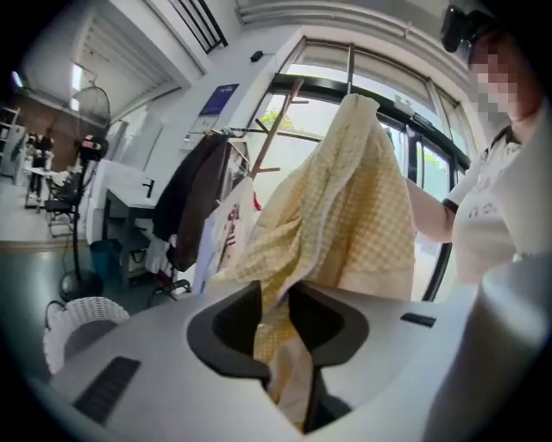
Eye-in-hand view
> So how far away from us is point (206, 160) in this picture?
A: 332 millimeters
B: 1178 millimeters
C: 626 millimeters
C
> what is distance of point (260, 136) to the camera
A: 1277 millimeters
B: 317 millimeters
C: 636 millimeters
A
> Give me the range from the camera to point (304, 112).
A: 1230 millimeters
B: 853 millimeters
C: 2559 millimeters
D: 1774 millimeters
A
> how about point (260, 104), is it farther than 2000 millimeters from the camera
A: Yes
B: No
B
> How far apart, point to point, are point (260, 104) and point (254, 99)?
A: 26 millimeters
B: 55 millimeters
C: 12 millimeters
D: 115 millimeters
D
